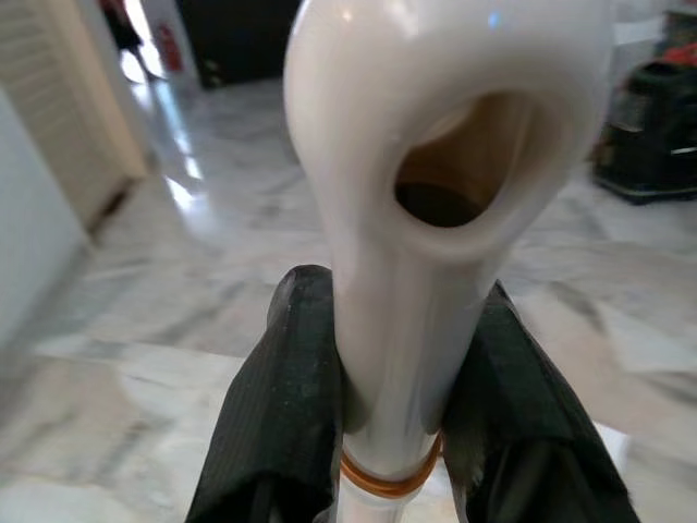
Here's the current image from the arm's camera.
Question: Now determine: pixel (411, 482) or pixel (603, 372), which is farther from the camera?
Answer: pixel (603, 372)

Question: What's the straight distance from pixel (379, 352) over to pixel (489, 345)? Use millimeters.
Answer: 19

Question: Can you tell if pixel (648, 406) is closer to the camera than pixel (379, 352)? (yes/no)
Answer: No.

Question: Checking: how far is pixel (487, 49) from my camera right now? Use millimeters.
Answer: 48

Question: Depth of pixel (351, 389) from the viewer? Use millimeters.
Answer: 71

